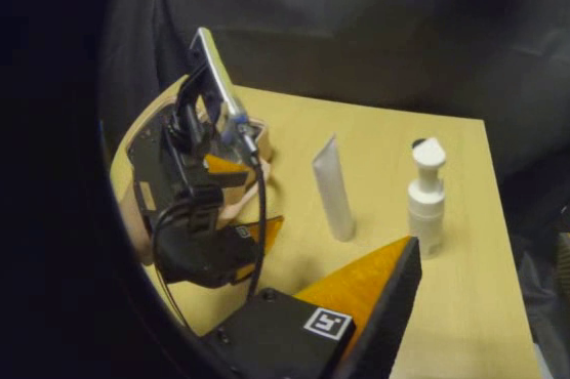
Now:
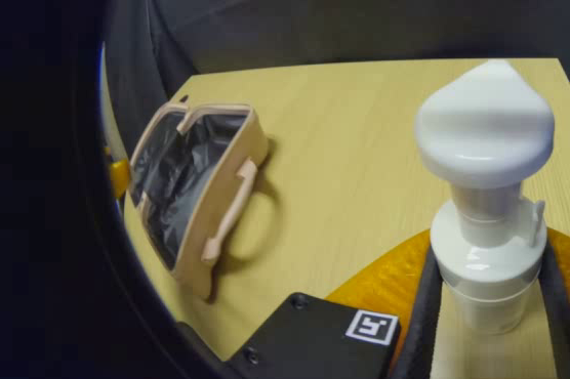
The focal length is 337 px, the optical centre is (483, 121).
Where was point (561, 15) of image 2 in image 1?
[490, 90]
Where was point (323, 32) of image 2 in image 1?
[309, 78]
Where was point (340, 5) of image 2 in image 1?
[326, 60]
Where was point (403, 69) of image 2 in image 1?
[365, 117]
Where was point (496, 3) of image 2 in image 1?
[442, 76]
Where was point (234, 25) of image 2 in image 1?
[237, 56]
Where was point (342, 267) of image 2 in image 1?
[312, 245]
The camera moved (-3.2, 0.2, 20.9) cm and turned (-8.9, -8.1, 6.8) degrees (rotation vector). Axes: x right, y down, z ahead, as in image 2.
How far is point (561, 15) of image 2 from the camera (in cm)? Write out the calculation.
Match in image 1: (490, 90)
Lens distortion: too large to triangulate
Estimated depth ≈ 61.4 cm
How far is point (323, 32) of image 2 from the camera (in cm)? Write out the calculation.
Match in image 1: (309, 78)
Lens distortion: too large to triangulate
Estimated depth ≈ 61.3 cm
